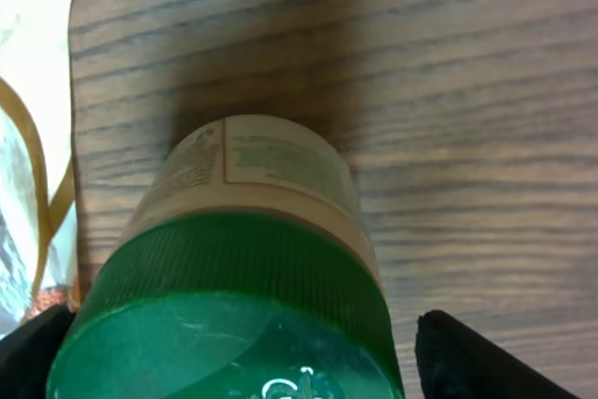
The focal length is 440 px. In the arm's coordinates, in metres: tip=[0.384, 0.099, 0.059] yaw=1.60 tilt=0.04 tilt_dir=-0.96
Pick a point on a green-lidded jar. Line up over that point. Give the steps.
Green-lidded jar: pixel (230, 327)
Where the gripper would land: (266, 189)
Error right in the picture ≈ -0.003 m
Error up in the picture ≈ 0.023 m (measured in the arm's xy plane; from this camera angle, the point appears below the landing spot)
Picture right, in the arm's axes = (cos(yaw), sin(yaw)) = (cos(1.60), sin(1.60)) = (-0.029, 1.000)
Picture up, in the arm's axes = (-sin(yaw), cos(yaw)) = (-1.000, -0.029)
Move = error right × picture right + error up × picture up = -0.003 × (-0.029, 1.000) + 0.023 × (-1.000, -0.029) = (-0.023, -0.004) m
New position = tip + move = (0.384, 0.099) + (-0.023, -0.004) = (0.361, 0.095) m
Length of the move = √((-0.023)² + (-0.004)²) = 0.023 m
Lined up already (within 0.02 m)? 0.023 ≥ 0.02, so no
